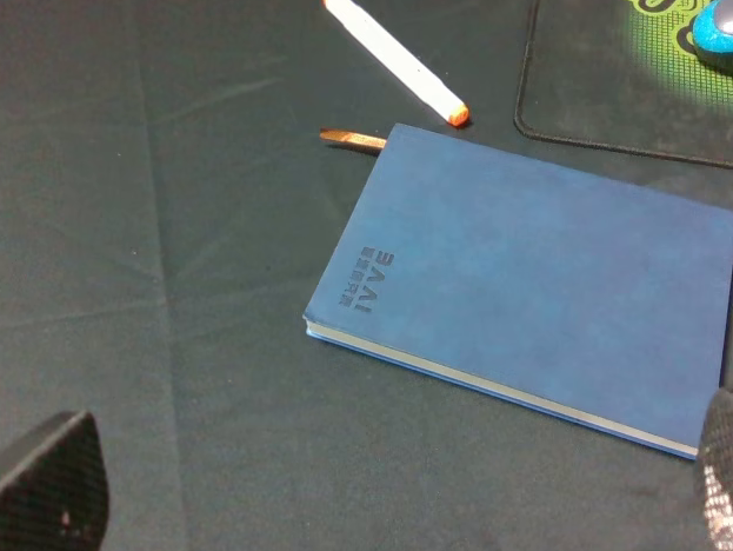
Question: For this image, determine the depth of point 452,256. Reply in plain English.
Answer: It's about 391 mm away.

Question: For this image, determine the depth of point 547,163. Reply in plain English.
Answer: It's about 431 mm away.

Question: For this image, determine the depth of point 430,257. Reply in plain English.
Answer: It's about 391 mm away.

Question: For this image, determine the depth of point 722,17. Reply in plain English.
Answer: It's about 469 mm away.

